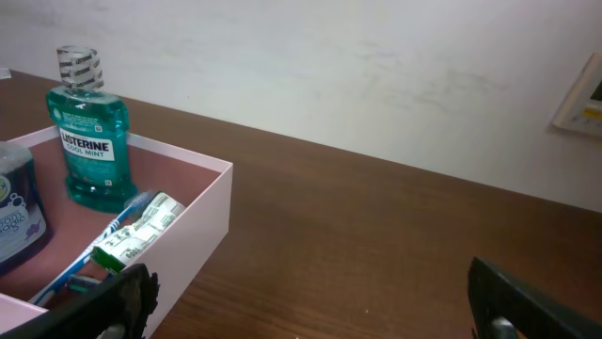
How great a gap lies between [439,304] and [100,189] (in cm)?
38.6

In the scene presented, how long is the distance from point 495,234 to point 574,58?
12.37 inches

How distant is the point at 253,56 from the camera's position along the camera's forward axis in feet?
1.907

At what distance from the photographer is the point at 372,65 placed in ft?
1.799

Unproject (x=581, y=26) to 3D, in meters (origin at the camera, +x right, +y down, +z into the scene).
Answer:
(0.437, -0.219, 0.468)

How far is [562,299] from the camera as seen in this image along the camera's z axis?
357mm

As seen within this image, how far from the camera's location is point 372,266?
1.151 ft

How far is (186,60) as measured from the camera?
609 mm

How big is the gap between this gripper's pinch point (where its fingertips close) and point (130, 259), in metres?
0.221

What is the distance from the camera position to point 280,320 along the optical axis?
27.1 cm

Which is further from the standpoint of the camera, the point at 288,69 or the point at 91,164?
the point at 288,69

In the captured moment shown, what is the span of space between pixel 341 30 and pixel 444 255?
1.301ft

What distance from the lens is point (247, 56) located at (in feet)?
1.910

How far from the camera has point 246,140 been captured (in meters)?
0.585

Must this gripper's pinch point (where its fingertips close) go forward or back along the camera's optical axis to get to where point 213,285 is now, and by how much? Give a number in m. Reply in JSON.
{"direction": "forward", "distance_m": 0.195}

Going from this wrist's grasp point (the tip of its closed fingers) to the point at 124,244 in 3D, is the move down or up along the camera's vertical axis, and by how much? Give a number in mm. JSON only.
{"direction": "down", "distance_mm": 32}

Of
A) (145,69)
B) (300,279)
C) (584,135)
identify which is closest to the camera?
(300,279)

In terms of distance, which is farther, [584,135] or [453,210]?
[584,135]

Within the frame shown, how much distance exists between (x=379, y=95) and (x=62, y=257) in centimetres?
51.9

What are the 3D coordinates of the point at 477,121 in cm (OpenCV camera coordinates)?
(32.9, -8.5, 55.7)

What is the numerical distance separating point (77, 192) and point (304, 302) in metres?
0.278

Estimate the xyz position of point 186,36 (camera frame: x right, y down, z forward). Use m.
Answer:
(-0.216, -0.256, 0.588)

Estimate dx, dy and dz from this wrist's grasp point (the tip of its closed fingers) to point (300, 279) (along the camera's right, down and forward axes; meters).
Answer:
(0.002, 0.079, 0.220)

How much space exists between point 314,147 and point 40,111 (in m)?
0.499

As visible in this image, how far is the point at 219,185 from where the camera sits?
29.1 centimetres

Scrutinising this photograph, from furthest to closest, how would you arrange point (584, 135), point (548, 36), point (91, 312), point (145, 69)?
point (145, 69)
point (584, 135)
point (548, 36)
point (91, 312)
